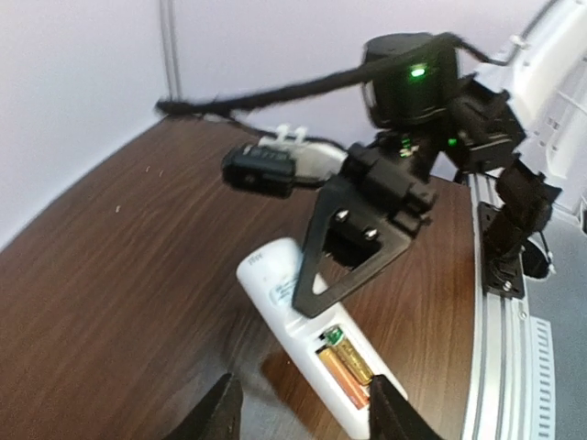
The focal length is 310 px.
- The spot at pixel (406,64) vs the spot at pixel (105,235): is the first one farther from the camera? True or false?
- False
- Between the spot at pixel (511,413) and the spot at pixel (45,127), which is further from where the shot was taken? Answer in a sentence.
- The spot at pixel (45,127) is the farther one.
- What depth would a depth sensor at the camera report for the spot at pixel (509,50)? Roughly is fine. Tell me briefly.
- 21 cm.
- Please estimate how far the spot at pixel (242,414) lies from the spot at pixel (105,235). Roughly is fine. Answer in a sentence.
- My estimate is 32 cm.
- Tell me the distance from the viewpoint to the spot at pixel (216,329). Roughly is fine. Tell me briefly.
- Maybe 31 cm.
